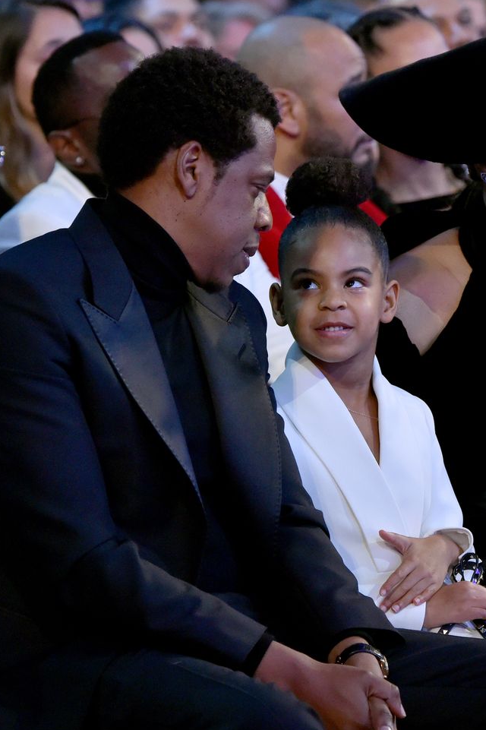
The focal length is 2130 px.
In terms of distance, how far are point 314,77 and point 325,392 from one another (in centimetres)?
283

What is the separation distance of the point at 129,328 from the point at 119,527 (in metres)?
0.32

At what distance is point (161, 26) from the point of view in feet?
33.6

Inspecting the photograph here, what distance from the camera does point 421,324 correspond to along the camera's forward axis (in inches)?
198

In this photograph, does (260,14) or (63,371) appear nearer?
(63,371)

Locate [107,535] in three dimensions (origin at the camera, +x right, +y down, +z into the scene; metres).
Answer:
(-0.20, 0.25, 3.15)

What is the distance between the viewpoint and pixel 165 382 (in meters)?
3.39

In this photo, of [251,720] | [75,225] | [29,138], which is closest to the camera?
[251,720]

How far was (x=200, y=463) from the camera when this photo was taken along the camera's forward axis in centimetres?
358

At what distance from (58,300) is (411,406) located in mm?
1393

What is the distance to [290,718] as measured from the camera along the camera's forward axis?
9.50 ft

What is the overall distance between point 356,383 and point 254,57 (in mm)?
2981

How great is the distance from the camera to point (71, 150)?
6.38m

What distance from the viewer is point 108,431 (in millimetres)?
3290

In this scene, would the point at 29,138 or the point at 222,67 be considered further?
the point at 29,138

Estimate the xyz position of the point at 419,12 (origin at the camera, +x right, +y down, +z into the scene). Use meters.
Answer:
(0.68, -1.35, 8.15)

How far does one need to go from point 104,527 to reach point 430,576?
1.03 m

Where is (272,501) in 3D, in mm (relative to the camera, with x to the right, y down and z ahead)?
(49, 231, 3595)

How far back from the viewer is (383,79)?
4655 mm

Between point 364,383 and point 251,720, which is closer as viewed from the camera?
point 251,720

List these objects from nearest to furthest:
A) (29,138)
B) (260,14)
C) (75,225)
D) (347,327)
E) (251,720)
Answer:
1. (251,720)
2. (75,225)
3. (347,327)
4. (29,138)
5. (260,14)

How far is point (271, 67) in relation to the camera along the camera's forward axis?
707 centimetres

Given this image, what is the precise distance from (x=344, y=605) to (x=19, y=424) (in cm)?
68
